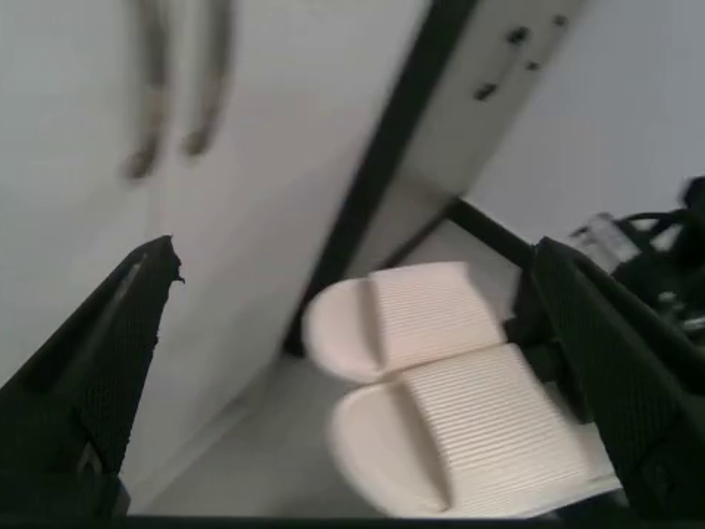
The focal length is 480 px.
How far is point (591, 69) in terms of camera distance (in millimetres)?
1180

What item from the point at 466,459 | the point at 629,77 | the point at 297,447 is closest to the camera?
the point at 466,459

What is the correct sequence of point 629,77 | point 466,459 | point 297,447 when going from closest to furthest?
point 466,459
point 297,447
point 629,77

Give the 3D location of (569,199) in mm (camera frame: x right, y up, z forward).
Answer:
(580, 176, 1337)

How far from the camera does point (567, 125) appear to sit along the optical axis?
4.127ft

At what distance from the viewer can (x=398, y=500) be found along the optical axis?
0.234 m

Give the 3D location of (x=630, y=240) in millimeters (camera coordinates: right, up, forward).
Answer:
(163, 14, 293)

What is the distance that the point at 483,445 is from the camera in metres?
0.229

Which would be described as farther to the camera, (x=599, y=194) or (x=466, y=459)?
(x=599, y=194)

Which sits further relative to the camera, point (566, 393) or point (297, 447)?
point (297, 447)

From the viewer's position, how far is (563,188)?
1.334m

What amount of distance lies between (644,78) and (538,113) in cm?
23.4

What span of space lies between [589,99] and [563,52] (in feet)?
0.428

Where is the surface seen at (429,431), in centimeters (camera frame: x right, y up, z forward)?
(3.9, -8.7, 25.2)

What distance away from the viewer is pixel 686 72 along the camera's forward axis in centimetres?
110.0

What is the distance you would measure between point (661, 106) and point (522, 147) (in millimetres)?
318

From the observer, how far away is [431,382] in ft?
0.831

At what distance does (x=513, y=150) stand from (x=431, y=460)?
4.087 feet

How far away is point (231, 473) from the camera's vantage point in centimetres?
75.5

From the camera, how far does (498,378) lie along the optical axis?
25.2 centimetres

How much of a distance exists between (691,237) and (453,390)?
164 millimetres

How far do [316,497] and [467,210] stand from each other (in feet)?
3.218

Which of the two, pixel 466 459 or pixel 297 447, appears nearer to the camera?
pixel 466 459
